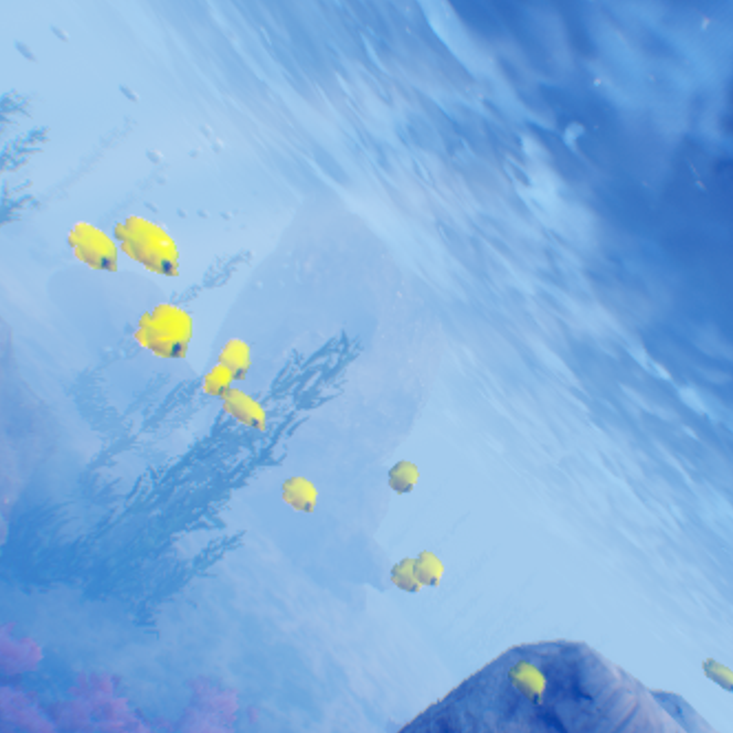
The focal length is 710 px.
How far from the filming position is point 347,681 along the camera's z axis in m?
23.5

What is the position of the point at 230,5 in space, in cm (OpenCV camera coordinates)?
(-434, -1199, 2555)

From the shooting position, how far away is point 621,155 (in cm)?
1224

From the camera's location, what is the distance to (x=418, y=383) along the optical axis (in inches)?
1392

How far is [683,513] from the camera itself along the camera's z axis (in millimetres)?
24659

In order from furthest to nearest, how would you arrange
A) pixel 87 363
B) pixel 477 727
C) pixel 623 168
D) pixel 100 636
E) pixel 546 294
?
pixel 87 363
pixel 546 294
pixel 100 636
pixel 623 168
pixel 477 727

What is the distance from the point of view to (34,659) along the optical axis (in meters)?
13.8

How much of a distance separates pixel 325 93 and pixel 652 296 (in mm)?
13688

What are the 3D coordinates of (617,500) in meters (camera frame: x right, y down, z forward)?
(12.02, 6.42, 32.03)

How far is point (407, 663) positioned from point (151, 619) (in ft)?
61.6

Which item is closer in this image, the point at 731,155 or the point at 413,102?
the point at 731,155

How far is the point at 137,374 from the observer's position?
30350 millimetres

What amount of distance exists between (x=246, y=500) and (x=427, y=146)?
19.9m

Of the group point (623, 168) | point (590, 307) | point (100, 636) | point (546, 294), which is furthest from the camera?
point (546, 294)

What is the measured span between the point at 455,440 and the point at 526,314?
52.0m

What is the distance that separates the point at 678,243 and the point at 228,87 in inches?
1116

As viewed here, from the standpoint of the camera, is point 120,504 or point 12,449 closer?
point 12,449

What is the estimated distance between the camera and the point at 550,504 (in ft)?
169

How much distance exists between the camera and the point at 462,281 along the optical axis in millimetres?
26629

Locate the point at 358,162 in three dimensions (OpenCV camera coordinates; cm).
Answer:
(-9, -728, 2652)

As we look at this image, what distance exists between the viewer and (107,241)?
8.47m

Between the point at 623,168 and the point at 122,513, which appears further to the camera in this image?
the point at 122,513

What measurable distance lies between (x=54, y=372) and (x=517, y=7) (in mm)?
19642
